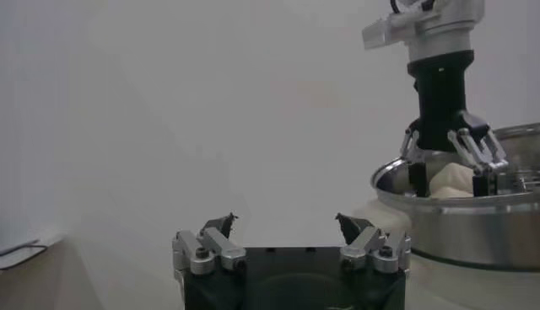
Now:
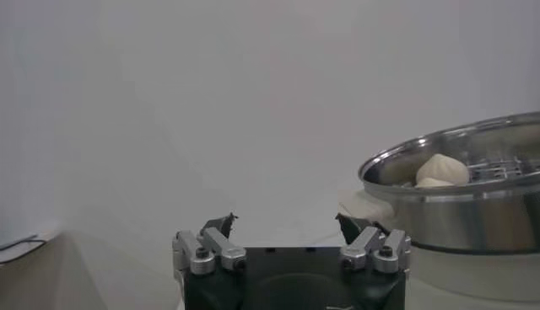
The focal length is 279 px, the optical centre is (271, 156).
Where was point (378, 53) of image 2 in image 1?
[386, 59]
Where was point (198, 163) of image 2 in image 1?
[203, 168]
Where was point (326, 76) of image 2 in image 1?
[334, 82]
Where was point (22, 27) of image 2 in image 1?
[29, 30]
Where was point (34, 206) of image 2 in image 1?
[36, 210]
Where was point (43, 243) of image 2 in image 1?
[44, 248]
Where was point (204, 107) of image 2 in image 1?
[210, 112]
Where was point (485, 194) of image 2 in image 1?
[509, 207]
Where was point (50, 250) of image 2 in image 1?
[51, 256]
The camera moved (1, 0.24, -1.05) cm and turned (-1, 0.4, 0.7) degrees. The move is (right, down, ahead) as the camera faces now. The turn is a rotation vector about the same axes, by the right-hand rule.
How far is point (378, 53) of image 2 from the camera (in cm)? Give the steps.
Same point in image 1: (386, 59)
Lens distortion: small
Without the rotation = (386, 59) rotated by (1, -0.4, -0.7) degrees = (383, 52)
Shift in x = 383 - 378 = 5 px, too small to triangulate
Estimated depth ≈ 69.1 cm
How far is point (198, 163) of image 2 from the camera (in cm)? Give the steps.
Same point in image 1: (203, 168)
Lens distortion: small
Without the rotation = (203, 168) rotated by (1, -0.4, -0.7) degrees = (201, 164)
Shift in x = 201 - 198 = 3 px, too small to triangulate
Estimated depth ≈ 68.1 cm
